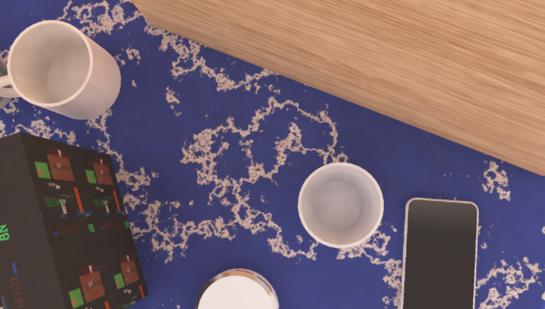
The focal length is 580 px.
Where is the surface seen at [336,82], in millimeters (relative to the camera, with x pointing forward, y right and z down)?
(568, 62, -70)

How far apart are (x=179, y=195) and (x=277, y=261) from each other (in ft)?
0.420

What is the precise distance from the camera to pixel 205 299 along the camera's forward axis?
0.590m

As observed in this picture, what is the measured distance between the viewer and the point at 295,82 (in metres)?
0.639

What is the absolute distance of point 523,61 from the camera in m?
0.332

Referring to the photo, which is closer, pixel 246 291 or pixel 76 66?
pixel 246 291

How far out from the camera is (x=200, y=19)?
1.768 feet

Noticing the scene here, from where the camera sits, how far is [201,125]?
642 mm

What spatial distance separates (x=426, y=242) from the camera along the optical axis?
1.995 feet

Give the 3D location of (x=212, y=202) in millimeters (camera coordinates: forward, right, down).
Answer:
(633, -65, 52)

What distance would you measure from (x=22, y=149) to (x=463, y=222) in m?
0.428

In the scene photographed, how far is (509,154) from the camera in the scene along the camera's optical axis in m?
0.576

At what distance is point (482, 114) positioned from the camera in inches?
18.73

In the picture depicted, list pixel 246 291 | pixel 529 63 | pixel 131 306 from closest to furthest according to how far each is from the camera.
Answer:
pixel 529 63
pixel 246 291
pixel 131 306

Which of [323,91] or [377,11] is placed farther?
[323,91]

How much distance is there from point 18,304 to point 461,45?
35.7 centimetres

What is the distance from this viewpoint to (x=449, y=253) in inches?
23.84

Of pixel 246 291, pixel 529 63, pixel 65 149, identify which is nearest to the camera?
pixel 529 63

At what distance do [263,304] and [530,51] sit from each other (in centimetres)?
37.2

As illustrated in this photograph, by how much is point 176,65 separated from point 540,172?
0.403 meters

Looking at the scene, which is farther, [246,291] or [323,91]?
[323,91]

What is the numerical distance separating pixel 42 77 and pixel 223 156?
21.7 centimetres

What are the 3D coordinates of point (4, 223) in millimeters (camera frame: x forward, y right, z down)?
(437, -200, 52)
